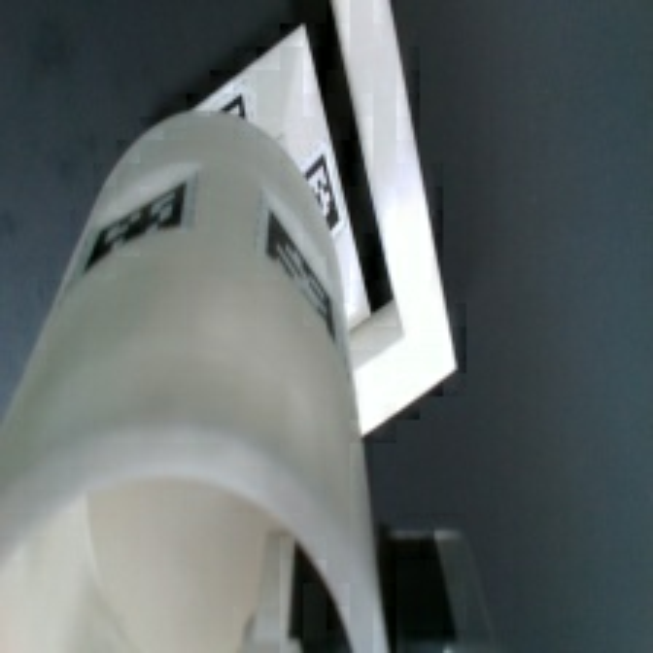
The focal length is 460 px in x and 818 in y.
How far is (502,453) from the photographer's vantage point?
26.5cm

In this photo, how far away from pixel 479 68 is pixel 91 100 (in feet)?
0.605

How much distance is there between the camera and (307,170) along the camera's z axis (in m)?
0.209

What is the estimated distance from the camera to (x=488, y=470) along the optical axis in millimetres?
267

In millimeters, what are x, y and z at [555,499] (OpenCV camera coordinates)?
(133, 60, 274)

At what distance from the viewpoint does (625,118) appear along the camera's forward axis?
233mm

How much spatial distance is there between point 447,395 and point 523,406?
4.4 cm

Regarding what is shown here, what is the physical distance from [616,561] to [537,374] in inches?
3.75

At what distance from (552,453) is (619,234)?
76 millimetres

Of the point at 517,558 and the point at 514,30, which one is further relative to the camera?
the point at 517,558

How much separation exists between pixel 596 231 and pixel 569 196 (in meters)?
0.019

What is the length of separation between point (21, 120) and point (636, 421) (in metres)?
0.337

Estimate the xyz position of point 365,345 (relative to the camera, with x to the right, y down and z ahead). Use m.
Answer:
(0.017, 0.007, 0.221)

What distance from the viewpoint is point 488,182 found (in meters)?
0.235

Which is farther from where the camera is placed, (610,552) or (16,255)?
(610,552)

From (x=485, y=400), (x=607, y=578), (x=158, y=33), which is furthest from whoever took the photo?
(x=607, y=578)

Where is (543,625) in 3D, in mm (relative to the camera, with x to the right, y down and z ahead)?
(134, 108, 291)

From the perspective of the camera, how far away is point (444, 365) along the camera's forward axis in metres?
0.217

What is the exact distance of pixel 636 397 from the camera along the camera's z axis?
26.4 centimetres

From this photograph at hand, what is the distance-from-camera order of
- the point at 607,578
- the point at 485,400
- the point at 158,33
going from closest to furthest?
the point at 158,33, the point at 485,400, the point at 607,578

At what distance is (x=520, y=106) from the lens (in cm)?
22.8

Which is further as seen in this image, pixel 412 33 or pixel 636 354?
pixel 636 354

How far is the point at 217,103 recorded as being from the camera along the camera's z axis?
0.210 m
